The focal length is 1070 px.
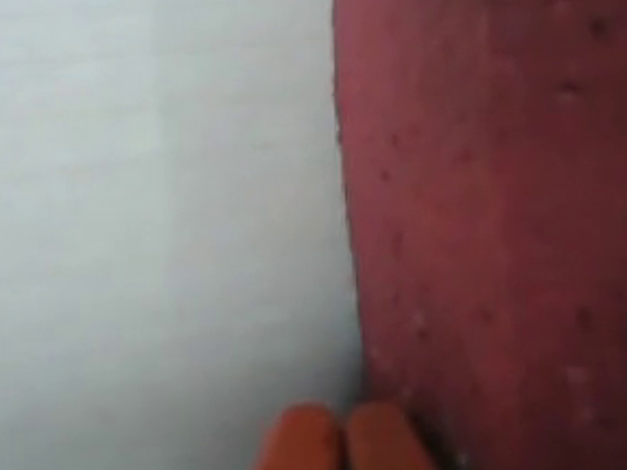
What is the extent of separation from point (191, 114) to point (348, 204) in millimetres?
22

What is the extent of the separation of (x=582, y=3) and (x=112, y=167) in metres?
0.064

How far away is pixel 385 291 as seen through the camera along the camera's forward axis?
4.80 inches

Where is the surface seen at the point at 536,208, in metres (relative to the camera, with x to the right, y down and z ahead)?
(0.018, -0.002, 0.087)

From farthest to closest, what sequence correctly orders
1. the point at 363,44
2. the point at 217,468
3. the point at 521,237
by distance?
the point at 217,468 → the point at 363,44 → the point at 521,237

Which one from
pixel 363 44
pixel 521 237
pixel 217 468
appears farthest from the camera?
pixel 217 468

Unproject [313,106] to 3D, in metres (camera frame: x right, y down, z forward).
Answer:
(0.000, -0.016, 0.133)

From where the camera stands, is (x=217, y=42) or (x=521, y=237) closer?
(x=521, y=237)

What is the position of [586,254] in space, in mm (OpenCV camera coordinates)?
(22, 2, 87)

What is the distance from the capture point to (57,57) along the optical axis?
0.124 m

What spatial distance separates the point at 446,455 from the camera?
10.6cm

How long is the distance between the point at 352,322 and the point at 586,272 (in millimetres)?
56

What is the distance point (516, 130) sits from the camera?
8.6 centimetres

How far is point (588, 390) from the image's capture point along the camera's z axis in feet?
0.291

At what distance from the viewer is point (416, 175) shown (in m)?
0.106

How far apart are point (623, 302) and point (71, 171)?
0.223 ft

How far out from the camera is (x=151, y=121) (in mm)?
128

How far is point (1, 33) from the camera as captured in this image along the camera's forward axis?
122 mm

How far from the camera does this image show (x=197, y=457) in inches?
5.49

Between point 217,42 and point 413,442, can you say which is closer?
point 413,442
